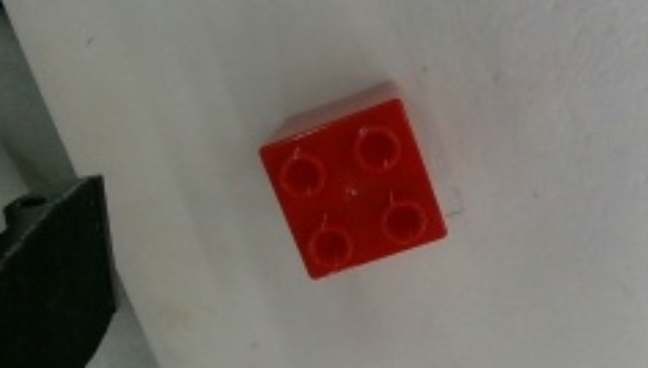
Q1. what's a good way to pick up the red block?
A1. line the gripper up with two opposite flat sides and squeeze gently.

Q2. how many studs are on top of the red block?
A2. four

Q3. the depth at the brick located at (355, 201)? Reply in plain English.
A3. The brick located at (355, 201) appears at a camera distance of 0.12 m.

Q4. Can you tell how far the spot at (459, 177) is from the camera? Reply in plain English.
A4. The spot at (459, 177) sits 0.16 m from the camera.

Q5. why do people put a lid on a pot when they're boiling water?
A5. it traps the heat so the water boils faster.

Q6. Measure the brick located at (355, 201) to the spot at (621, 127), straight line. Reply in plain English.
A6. The Euclidean distance from the brick located at (355, 201) to the spot at (621, 127) measures 0.08 m.

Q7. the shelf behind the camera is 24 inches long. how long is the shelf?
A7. 24 inches

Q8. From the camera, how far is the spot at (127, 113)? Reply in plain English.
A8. The spot at (127, 113) has a depth from the camera of 0.16 m.

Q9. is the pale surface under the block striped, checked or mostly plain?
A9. mostly plain

